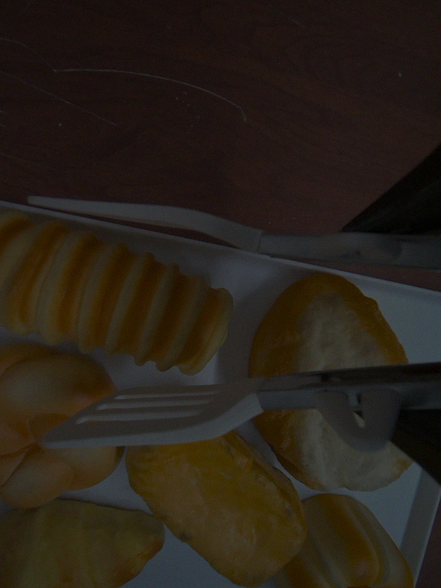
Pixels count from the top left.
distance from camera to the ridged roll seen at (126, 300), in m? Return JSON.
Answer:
{"answer_m": 0.128}
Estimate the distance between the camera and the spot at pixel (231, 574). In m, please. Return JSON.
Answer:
{"answer_m": 0.126}
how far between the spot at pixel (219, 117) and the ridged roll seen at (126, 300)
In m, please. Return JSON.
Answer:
{"answer_m": 0.134}
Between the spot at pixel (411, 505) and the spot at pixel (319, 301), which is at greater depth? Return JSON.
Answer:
{"answer": "spot at pixel (411, 505)"}
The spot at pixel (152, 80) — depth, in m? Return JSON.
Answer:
{"answer_m": 0.168}
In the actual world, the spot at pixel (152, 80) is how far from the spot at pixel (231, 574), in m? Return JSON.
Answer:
{"answer_m": 0.296}
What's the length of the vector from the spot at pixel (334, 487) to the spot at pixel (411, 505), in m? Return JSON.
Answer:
{"answer_m": 0.123}
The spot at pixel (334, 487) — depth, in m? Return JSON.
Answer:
{"answer_m": 0.138}
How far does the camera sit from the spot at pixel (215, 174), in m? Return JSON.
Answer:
{"answer_m": 0.174}
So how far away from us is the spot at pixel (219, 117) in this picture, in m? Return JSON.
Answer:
{"answer_m": 0.174}
